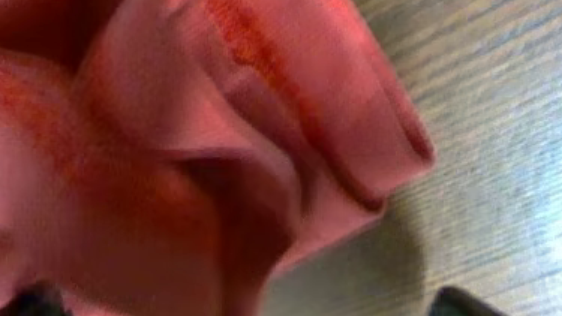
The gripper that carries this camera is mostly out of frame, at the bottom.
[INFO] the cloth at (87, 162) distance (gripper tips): 0.042 meters
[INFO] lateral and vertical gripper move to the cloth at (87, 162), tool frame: left 0.030 meters; up 0.028 meters
